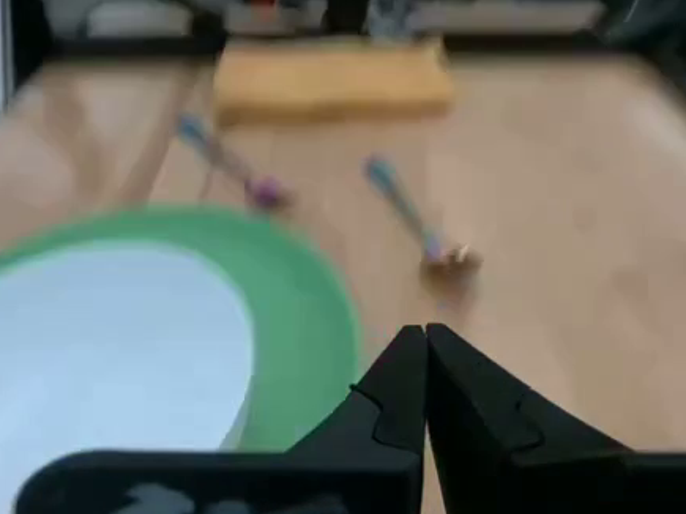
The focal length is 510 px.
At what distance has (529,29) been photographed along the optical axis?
0.657 meters

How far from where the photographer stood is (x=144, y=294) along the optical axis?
0.257 metres

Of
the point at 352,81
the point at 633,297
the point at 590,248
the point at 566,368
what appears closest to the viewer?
the point at 566,368

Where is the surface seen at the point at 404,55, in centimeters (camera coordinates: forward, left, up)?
(56.1, -6.9, 22.2)

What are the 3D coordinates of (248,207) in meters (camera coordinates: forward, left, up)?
(0.412, 0.074, 0.039)

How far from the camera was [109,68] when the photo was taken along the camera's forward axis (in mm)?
613

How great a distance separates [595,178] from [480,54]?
0.279 m

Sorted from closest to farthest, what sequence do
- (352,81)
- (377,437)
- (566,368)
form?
(377,437), (566,368), (352,81)

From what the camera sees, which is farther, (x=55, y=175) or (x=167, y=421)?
(x=55, y=175)

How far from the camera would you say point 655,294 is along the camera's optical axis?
0.332 m

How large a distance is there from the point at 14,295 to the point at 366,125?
345 mm

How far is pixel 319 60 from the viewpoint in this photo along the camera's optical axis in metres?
0.556

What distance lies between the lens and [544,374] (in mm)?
289

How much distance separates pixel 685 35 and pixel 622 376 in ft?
1.805

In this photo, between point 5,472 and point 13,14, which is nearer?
point 5,472

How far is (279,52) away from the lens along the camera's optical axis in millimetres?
571

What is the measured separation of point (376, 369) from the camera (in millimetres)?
81

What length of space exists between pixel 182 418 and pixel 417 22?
23.53 inches

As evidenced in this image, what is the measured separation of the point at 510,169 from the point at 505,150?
0.108ft

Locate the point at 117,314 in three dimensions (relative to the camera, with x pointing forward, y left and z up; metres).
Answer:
(0.250, 0.107, -0.028)

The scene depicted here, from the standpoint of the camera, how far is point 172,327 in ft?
0.791

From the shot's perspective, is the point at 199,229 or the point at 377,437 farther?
the point at 199,229

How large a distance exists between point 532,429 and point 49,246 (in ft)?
1.125
